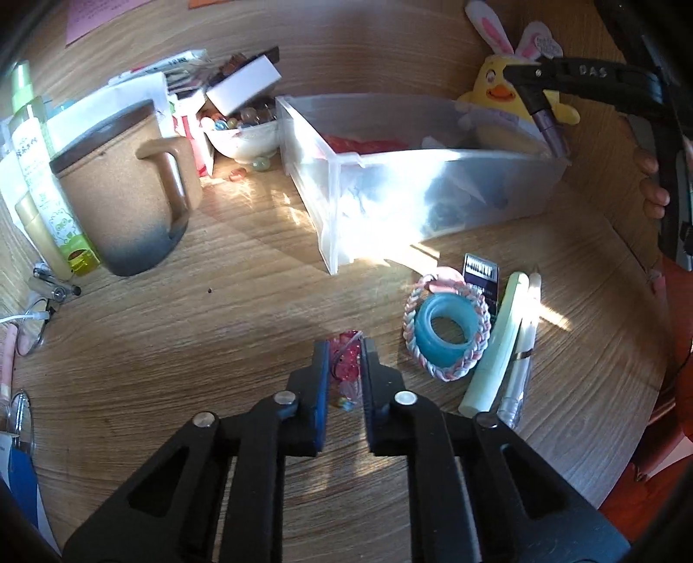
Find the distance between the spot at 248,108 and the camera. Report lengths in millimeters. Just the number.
214
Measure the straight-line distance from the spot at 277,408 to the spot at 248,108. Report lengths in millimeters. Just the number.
266
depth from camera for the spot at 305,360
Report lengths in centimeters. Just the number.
13.3
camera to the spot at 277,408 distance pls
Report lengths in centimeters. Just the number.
7.1
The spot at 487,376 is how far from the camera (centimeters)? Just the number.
11.5
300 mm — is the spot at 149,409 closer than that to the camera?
yes
